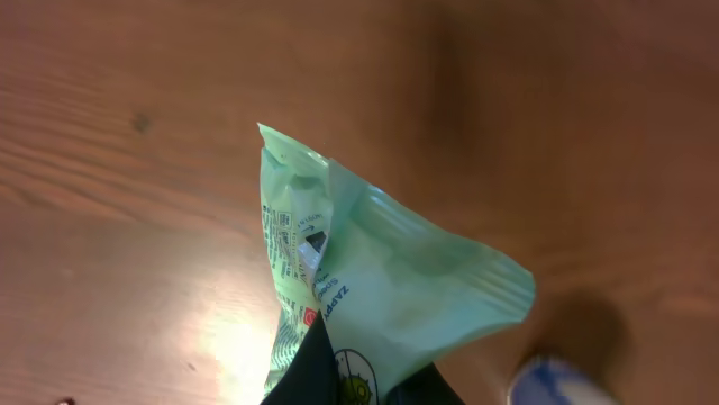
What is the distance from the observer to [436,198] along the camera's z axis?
1.025 feet

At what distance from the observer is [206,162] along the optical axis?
1.002 feet

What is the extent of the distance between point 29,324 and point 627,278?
1.747 feet

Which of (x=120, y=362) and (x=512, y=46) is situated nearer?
(x=512, y=46)

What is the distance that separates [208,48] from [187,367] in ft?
0.908

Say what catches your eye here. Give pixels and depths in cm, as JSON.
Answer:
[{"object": "packet", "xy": [387, 264], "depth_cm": 8.0}]

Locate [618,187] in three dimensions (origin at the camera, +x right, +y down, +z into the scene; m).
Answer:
(0.228, -0.012, 0.314)

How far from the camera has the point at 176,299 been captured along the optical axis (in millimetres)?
318

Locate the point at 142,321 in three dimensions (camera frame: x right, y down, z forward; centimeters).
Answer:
(-18.9, 10.6, 32.0)

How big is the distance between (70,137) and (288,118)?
0.600 feet

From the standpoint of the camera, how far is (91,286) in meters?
0.316

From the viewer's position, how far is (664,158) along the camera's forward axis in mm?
312

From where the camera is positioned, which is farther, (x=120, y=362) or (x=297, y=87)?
(x=120, y=362)

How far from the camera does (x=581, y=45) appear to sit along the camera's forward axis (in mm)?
300

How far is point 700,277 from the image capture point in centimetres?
32.5

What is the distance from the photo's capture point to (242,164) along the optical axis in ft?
1.005

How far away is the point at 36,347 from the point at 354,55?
1.236 feet

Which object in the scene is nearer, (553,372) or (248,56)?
(248,56)
